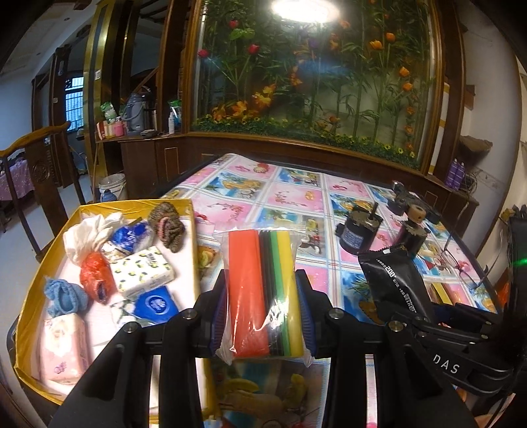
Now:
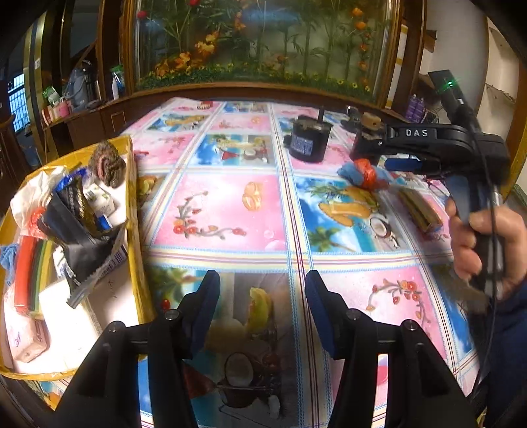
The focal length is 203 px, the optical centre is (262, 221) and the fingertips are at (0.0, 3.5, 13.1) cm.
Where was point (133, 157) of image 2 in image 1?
[193, 225]
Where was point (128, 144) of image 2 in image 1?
[189, 208]
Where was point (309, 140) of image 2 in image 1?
[359, 236]
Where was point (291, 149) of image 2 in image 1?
[342, 240]
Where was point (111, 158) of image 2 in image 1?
[173, 223]
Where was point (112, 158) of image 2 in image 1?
[174, 223]
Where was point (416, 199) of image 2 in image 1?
[444, 293]
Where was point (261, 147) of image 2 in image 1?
[314, 233]
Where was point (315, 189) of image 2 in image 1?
[358, 286]
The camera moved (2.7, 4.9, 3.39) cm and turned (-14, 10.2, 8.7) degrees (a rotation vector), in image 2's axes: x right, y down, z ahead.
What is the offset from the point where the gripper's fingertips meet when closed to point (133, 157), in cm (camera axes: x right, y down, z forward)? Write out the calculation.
Same point in image 1: (193, 225)
Lens distortion: too large to triangulate
Depth by eye ≈ 23.9 cm
Right of the camera ≈ -18.7 cm
Down from the camera ≈ -9.2 cm
From the fingertips = (right, down, depth) - fingertips = (-18.7, -9.2, 23.9) - (0.0, 3.5, 13.1) = (-18.7, -12.7, 10.8) cm
Is that point where the fingertips would close? no
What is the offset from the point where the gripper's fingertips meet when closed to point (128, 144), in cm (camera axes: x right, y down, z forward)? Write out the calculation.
Same point in image 1: (189, 208)
Lens distortion: too large to triangulate
Depth by eye ≈ 23.3 cm
Right of the camera ≈ -19.6 cm
Down from the camera ≈ -11.3 cm
From the fingertips = (right, down, depth) - fingertips = (-19.6, -11.3, 23.3) - (0.0, 3.5, 13.1) = (-19.6, -14.8, 10.2) cm
Is that point where the fingertips would close? no
